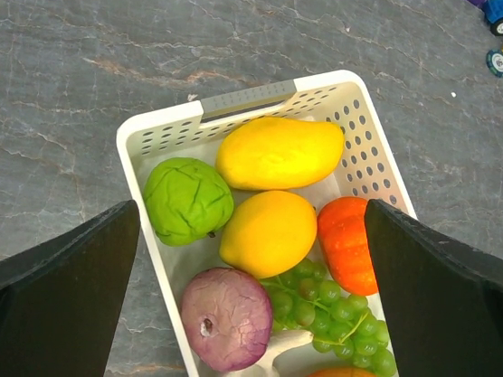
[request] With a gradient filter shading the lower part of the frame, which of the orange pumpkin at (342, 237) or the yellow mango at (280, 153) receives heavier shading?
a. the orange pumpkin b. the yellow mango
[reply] a
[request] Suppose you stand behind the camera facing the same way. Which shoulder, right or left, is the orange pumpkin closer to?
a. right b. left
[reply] a
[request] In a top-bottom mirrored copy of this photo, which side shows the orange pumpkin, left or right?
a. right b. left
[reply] a
